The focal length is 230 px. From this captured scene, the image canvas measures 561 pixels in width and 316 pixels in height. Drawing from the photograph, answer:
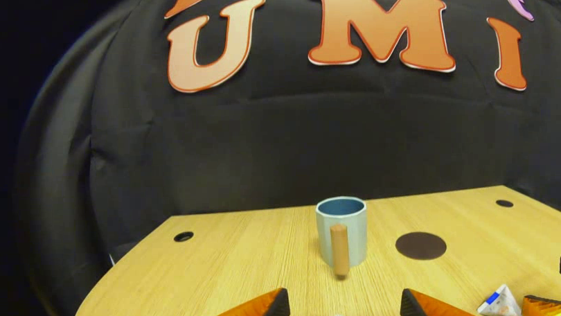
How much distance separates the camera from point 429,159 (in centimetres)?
43.3

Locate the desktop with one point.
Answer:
(228,268)

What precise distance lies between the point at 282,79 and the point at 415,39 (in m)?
0.306

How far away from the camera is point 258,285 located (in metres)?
0.256

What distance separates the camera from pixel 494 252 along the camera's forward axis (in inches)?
7.33

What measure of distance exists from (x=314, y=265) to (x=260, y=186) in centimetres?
27.9

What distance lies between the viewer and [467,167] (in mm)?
417

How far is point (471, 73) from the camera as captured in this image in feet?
1.151

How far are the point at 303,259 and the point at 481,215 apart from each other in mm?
377

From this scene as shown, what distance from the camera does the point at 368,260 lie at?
10.41 inches

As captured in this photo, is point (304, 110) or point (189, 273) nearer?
point (189, 273)

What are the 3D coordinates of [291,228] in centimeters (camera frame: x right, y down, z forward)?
(1.7, 15.4, 41.2)

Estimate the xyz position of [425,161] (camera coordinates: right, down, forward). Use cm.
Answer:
(33.4, -0.2, 43.7)

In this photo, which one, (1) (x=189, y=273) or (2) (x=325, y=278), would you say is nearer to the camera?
(2) (x=325, y=278)

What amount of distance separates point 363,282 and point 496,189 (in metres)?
0.539

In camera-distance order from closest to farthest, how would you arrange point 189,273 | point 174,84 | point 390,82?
1. point 189,273
2. point 390,82
3. point 174,84

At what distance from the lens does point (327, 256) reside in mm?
277

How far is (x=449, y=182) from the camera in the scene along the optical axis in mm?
439
